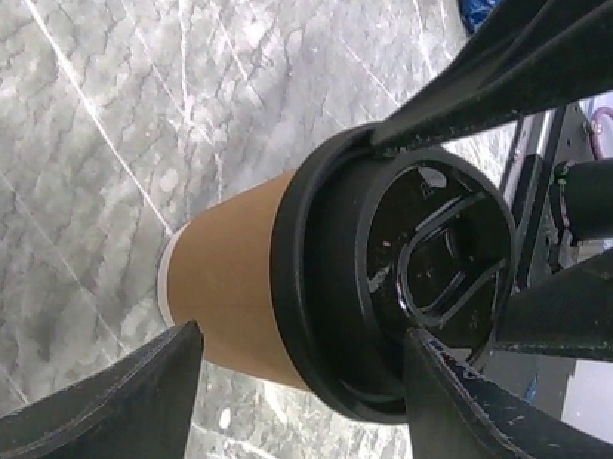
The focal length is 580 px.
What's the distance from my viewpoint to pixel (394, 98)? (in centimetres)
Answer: 33.9 centimetres
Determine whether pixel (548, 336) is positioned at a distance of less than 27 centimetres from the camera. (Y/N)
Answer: Y
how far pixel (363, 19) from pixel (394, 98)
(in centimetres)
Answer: 4.6 centimetres
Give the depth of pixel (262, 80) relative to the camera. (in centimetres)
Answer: 27.1 centimetres
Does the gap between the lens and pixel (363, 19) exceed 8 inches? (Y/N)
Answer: Y
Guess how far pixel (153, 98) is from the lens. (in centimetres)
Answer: 23.1 centimetres
